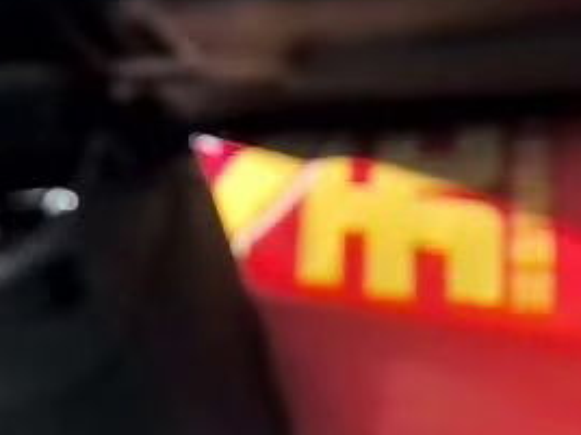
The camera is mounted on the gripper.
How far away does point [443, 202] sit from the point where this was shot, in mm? about 75 mm
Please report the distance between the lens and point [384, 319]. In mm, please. about 73 mm
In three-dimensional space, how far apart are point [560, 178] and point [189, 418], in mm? about 50 mm
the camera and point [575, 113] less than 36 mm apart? no
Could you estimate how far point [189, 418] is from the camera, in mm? about 63 mm
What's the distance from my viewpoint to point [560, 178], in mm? about 75 mm
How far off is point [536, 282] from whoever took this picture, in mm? about 69 mm
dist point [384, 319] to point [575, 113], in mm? about 35 mm
